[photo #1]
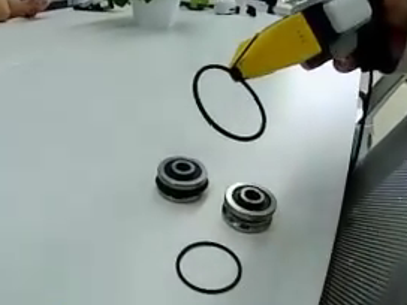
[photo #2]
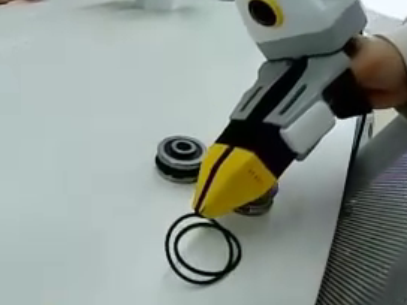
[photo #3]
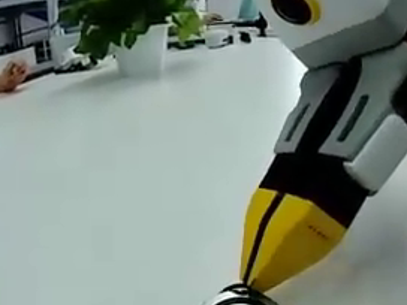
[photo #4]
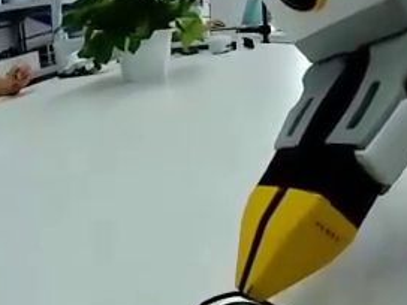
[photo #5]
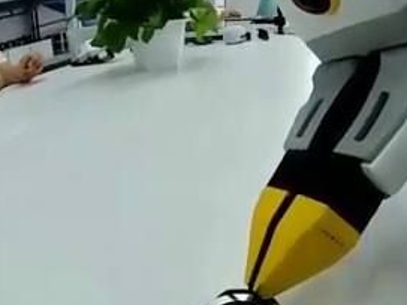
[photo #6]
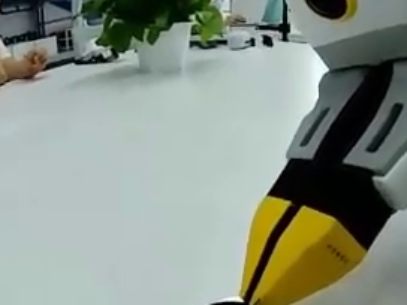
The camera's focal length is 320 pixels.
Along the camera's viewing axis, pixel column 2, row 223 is 22.5 centimetres out.
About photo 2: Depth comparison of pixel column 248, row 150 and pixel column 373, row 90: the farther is pixel column 373, row 90.
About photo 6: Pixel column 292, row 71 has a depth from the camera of 78.9 centimetres.
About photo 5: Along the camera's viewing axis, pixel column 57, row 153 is 36.0 centimetres out.
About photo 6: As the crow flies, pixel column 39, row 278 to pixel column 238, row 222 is 14.4 centimetres.
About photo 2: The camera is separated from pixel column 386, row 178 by 26.3 centimetres.
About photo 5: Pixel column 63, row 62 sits 230.3 centimetres from the camera.
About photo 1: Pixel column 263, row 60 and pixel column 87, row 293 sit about 17.1 centimetres from each other.
